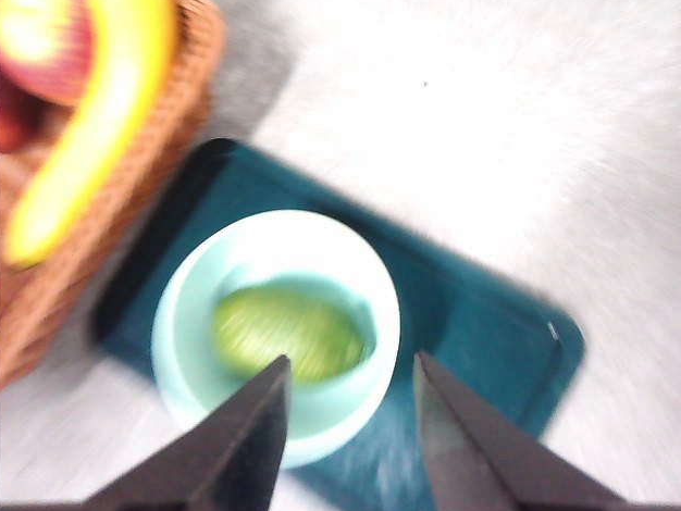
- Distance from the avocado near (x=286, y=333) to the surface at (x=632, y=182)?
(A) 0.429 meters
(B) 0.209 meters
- (B)
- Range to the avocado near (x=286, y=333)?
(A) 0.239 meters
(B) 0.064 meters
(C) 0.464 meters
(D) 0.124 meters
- (A)
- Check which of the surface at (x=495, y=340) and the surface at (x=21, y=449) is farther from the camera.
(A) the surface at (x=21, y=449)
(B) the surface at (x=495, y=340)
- (A)
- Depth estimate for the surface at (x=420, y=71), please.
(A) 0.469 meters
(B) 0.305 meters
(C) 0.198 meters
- (B)
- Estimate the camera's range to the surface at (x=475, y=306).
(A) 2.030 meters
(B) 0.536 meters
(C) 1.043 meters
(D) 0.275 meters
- (D)
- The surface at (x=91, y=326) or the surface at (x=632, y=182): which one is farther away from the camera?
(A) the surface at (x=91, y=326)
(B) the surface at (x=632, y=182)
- (A)
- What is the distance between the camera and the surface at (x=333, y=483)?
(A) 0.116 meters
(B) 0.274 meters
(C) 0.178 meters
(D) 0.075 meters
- (B)
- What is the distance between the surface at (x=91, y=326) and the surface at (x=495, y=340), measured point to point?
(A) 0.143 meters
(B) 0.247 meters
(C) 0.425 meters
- (B)
